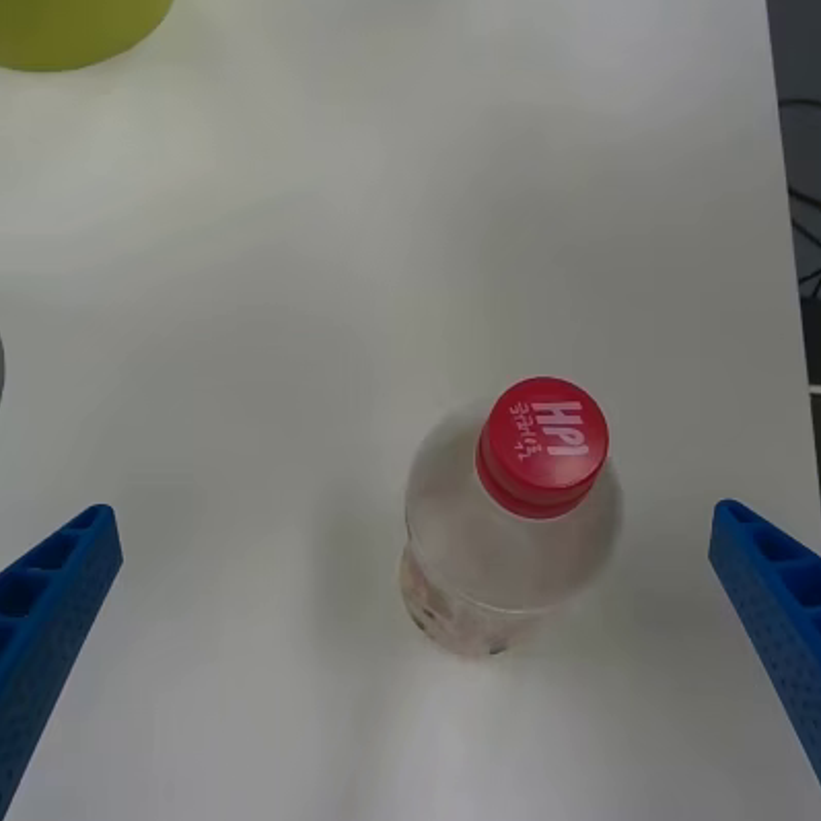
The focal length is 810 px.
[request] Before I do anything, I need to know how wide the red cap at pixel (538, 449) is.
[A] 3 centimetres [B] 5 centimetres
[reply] A
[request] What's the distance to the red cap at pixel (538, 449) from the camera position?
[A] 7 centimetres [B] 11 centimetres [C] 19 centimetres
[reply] C
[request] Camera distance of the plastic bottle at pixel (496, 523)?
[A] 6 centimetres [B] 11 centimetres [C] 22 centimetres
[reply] C
